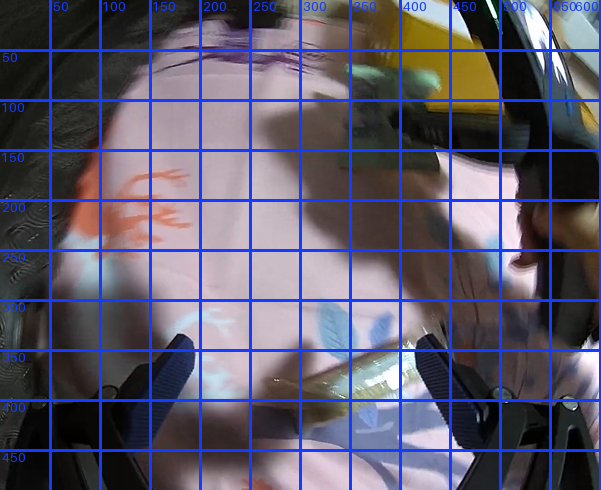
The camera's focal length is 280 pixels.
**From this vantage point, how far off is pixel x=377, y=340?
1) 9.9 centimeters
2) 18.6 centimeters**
2) 18.6 centimeters

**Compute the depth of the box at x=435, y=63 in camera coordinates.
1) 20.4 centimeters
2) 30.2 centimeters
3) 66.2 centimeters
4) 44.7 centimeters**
1) 20.4 centimeters

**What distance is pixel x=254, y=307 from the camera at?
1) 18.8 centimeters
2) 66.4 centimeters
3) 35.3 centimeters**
1) 18.8 centimeters

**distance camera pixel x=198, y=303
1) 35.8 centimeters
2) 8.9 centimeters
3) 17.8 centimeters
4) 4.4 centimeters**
3) 17.8 centimeters

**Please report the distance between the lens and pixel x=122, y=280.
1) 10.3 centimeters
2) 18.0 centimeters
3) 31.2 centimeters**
2) 18.0 centimeters

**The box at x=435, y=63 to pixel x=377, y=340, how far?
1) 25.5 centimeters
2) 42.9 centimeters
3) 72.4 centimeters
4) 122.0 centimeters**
1) 25.5 centimeters

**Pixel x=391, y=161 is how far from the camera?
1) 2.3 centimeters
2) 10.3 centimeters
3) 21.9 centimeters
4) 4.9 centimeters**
3) 21.9 centimeters

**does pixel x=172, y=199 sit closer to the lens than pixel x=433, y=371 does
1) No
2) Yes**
1) No

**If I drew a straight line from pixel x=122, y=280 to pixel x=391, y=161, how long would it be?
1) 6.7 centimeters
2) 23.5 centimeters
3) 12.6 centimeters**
2) 23.5 centimeters

